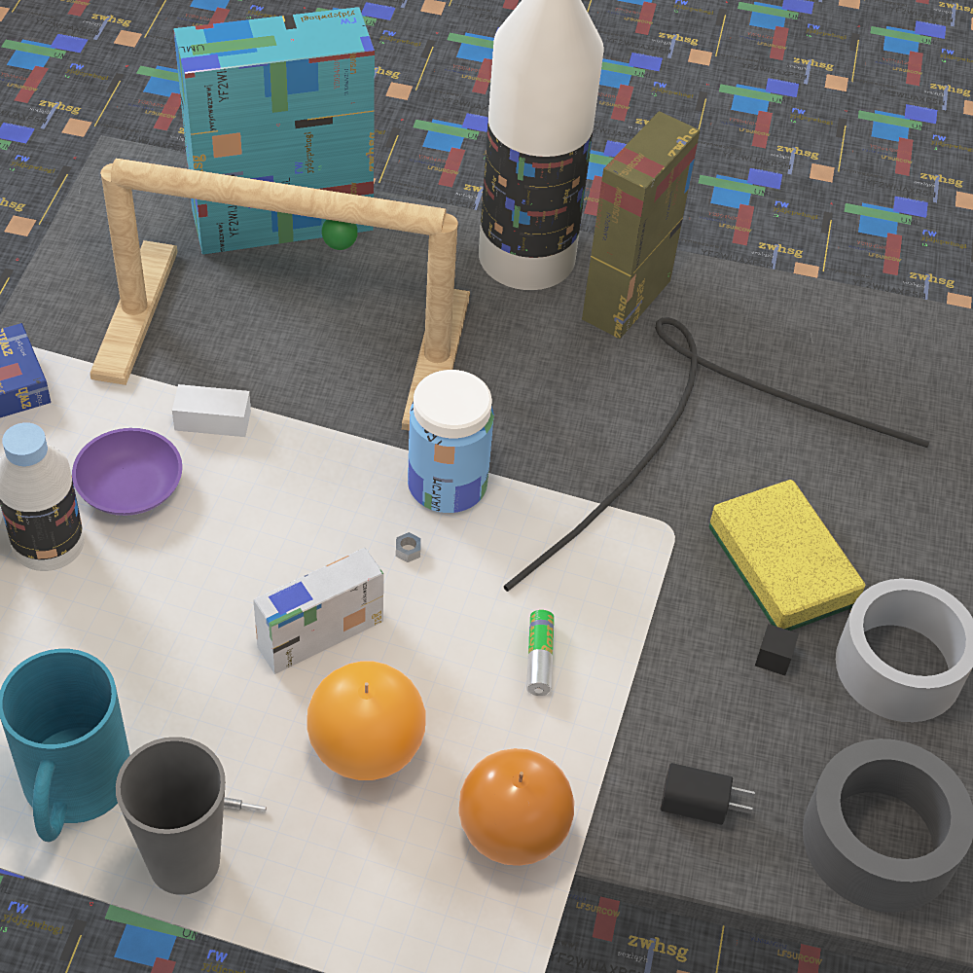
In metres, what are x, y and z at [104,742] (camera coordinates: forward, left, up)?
(1.156, 0.252, -0.169)

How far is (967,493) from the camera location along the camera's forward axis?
1439 mm

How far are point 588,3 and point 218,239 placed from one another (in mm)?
1416

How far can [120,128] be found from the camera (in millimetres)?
2545

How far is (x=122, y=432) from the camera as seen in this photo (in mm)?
1401

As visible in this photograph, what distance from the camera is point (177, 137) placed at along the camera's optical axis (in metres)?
2.540

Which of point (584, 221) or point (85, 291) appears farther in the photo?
point (584, 221)

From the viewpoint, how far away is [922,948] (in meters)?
1.191

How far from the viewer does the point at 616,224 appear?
1431 millimetres

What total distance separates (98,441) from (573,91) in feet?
1.533

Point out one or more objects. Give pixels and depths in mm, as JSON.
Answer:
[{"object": "box", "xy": [638, 223], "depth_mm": 1416}, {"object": "cup", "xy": [174, 801], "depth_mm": 1179}]

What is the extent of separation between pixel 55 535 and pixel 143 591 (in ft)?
0.255

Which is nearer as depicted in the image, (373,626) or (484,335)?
(373,626)

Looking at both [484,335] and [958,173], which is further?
[958,173]

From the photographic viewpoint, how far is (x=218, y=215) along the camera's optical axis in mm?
1526

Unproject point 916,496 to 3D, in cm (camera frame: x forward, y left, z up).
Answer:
(143.4, -35.1, -0.8)

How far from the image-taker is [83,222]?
62.02 inches

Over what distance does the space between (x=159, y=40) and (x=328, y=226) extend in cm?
143.1
